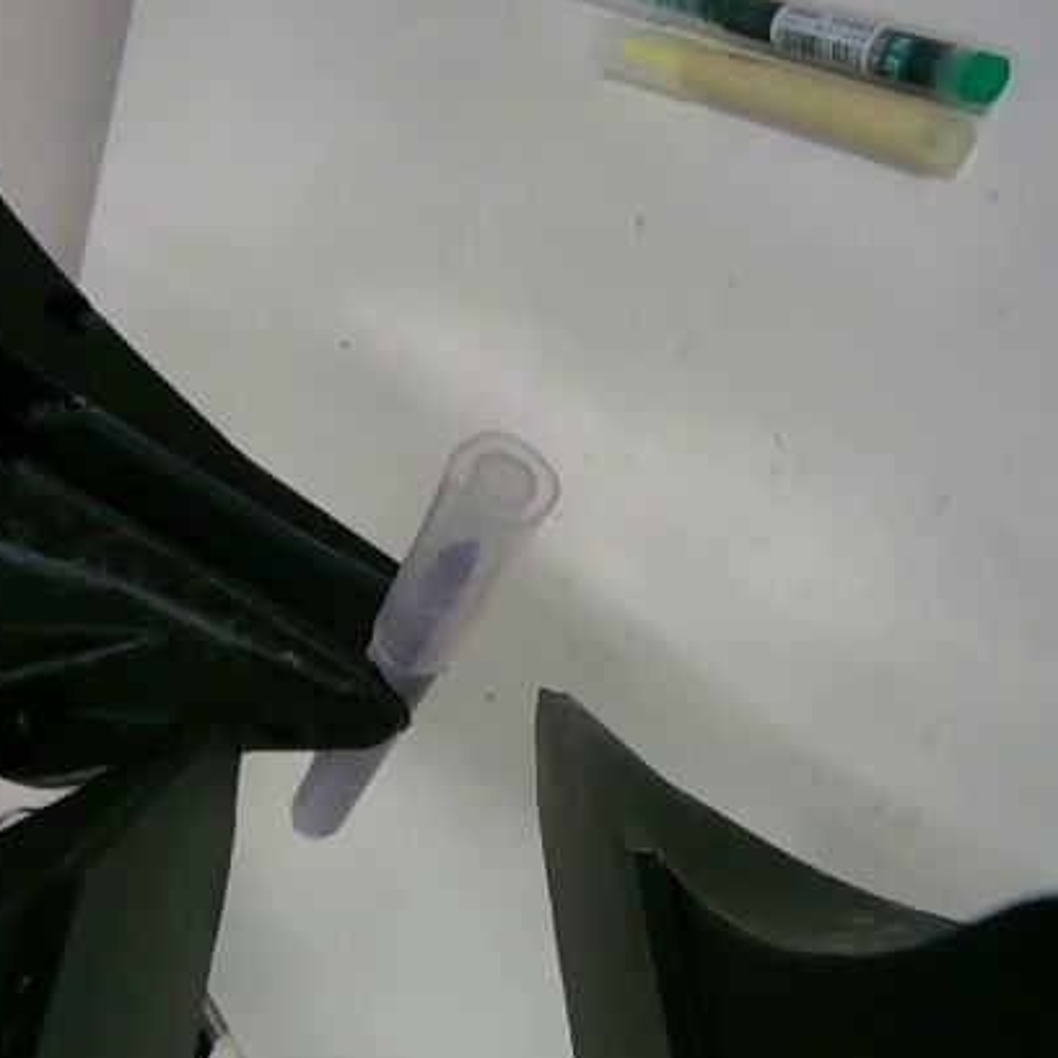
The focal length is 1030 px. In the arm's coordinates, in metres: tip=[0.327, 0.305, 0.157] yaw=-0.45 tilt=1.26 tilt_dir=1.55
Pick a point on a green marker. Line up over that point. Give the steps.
Green marker: at (820, 35)
Where the gripper would land: (386, 718)
Error right in the image ≈ 0.015 m
Error up in the image ≈ 0.157 m
Image right, in the arm's axes = (cos(yaw), sin(yaw)) = (cos(-0.45), sin(-0.45)) = (0.900, -0.435)
Image up, in the arm's axes = (-sin(yaw), cos(yaw)) = (0.435, 0.900)
Move = error right · image right + error up · image up = 0.015 · (0.900, -0.435) + 0.157 · (0.435, 0.900) = (0.082, 0.135) m
Target = tip + move = (0.327, 0.305) + (0.082, 0.135) = (0.409, 0.440) m
Distance to move = √(0.082² + 0.135²) = 0.158 m
Lined up already (within 0.02 m)? 0.158 ≥ 0.02, so no
